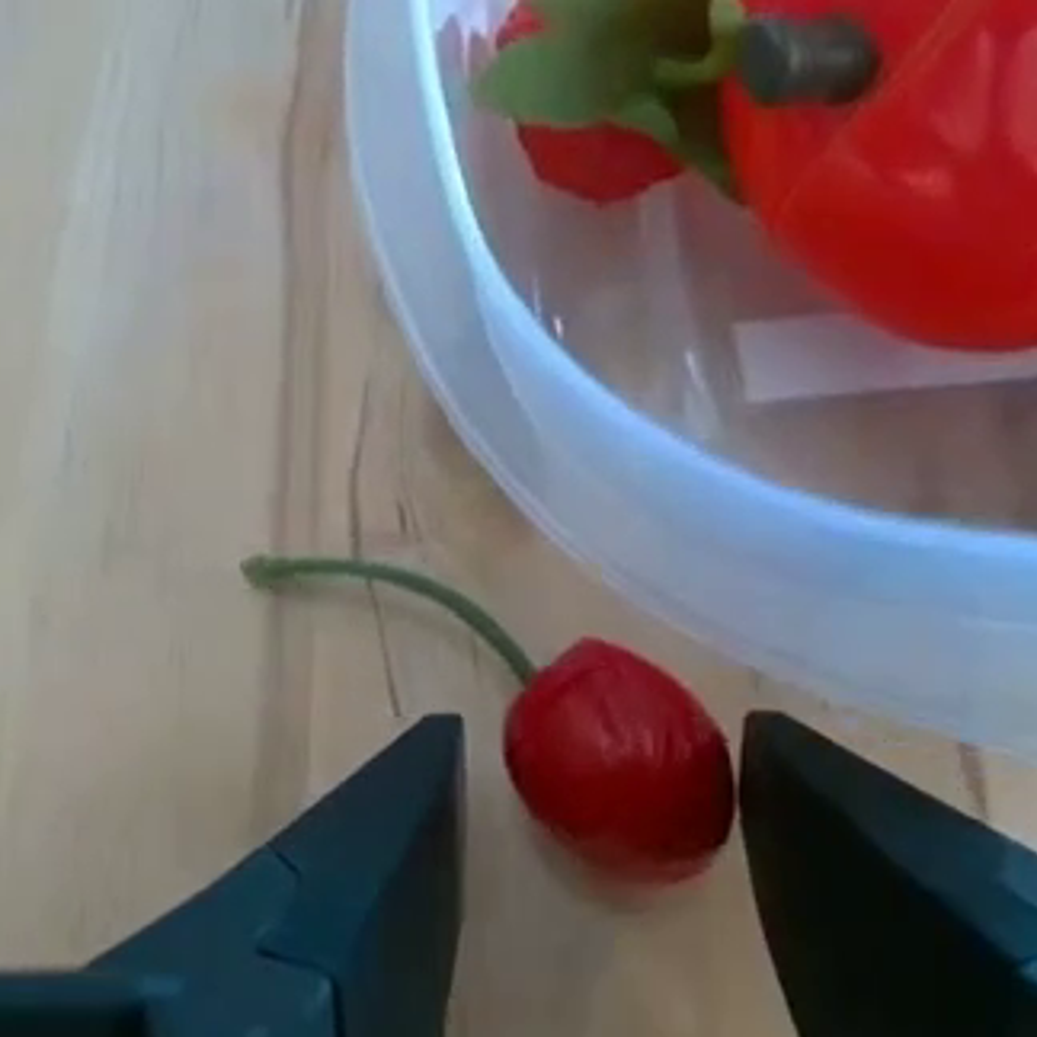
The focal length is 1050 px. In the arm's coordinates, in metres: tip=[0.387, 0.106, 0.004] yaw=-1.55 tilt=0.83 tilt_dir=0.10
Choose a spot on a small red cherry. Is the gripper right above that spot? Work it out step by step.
Small red cherry: at (619, 760)
Going straight down, the gripper lands at: (614, 758)
Offset right in the picture ≈ 0.000 m
Offset up in the picture ≈ -0.002 m
Picture right, in the arm's axes = (cos(yaw), sin(yaw)) = (cos(-1.55), sin(-1.55)) = (0.021, -1.000)
Picture up, in the arm's axes = (-sin(yaw), cos(yaw)) = (1.000, 0.021)
Move = offset right × picture right + offset up × picture up = 0.000 × (0.021, -1.000) + (-0.002) × (1.000, 0.021) = (-0.002, 0.000) m
Target = tip + move = (0.387, 0.106) + (-0.002, 0.000) = (0.385, 0.106) m
Distance to move = √((-0.002)² + 0.000²) = 0.002 m
Lined up (within 0.02 m)? 0.002 < 0.02, so yes
